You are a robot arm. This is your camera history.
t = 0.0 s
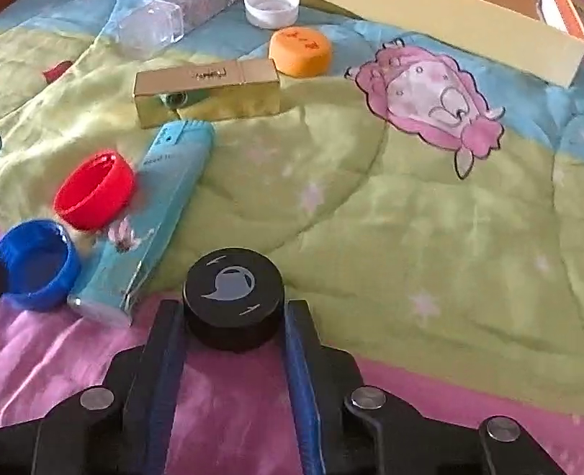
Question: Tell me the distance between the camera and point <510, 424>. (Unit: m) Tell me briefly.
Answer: Around 0.074 m.

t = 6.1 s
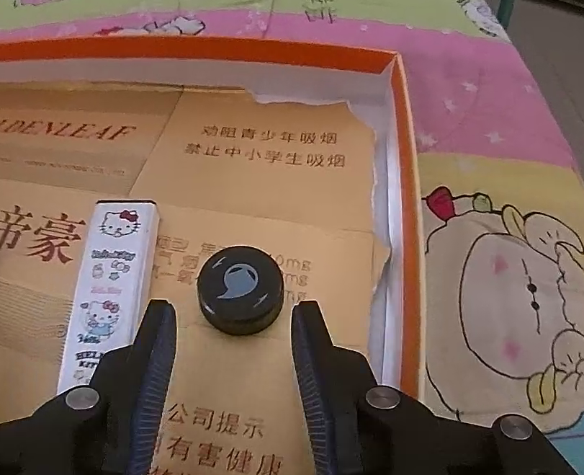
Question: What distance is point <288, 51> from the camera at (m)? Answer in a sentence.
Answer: The depth is 0.206 m.

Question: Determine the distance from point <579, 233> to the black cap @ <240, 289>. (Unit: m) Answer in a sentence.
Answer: They're about 0.162 m apart.

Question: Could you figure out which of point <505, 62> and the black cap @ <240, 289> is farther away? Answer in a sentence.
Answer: I think point <505, 62>.

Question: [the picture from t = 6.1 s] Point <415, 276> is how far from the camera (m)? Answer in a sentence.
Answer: That's 0.133 m.

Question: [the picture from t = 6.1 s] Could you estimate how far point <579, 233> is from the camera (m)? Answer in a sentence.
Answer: It's 0.183 m away.

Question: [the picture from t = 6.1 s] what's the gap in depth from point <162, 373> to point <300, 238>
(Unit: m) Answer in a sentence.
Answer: Point <300, 238> is farther by 0.072 m.

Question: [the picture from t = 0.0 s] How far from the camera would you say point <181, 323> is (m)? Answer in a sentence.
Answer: The camera is 0.114 m from point <181, 323>.

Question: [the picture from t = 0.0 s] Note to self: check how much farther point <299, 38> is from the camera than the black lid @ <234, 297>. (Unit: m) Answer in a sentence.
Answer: The gap is 0.076 m.

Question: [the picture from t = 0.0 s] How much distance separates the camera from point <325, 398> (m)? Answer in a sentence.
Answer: Point <325, 398> sits about 0.085 m away.

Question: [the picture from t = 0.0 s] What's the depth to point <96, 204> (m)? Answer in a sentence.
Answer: It's roughly 0.133 m from the lens.

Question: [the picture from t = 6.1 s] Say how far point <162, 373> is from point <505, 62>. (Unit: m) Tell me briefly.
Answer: Approximately 0.288 m.

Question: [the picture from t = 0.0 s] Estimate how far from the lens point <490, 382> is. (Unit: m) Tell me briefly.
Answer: Around 0.122 m.

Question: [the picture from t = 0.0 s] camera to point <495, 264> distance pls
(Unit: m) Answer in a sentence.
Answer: It's roughly 0.146 m from the lens.

